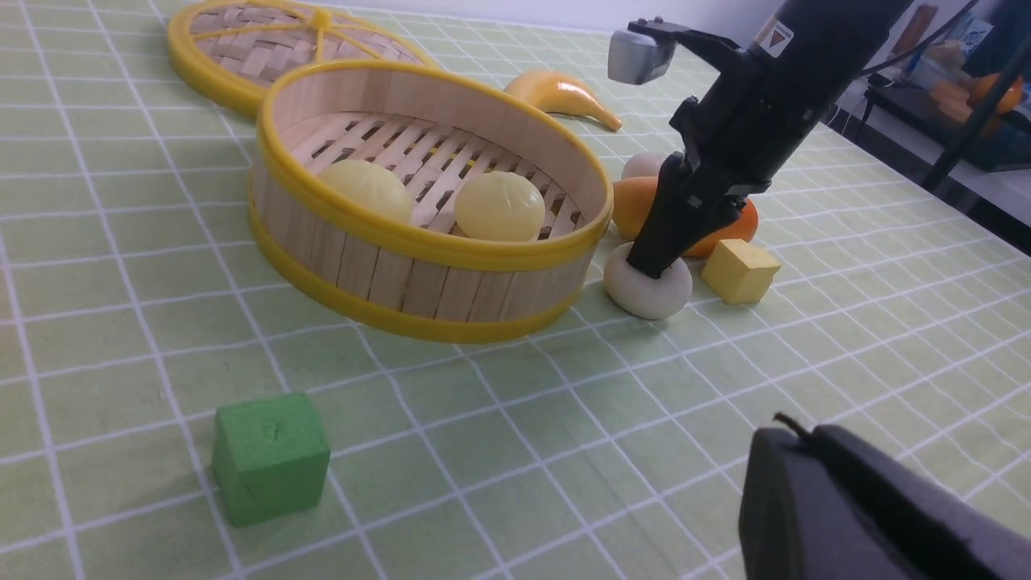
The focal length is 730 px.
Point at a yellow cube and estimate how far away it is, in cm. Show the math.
Pixel: (739, 271)
Edge pixels: (710, 256), (767, 289)
Apparent size = √((767 - 710)² + (289 - 256)²) = 66 px
True size ≈ 4.7 cm
Depth = focal length × true size / apparent size = 730 × 4.7 / 66 = 52.0 cm
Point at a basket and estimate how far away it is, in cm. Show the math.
Pixel: (441, 287)
Edge pixels: (257, 148), (590, 259)
Apparent size = √((590 - 257)² + (259 - 148)²) = 351 px
True size ≈ 19.6 cm
Depth = focal length × true size / apparent size = 730 × 19.6 / 351 = 40.8 cm
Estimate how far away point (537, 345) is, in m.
0.425
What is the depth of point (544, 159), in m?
0.534
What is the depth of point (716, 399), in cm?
43.9
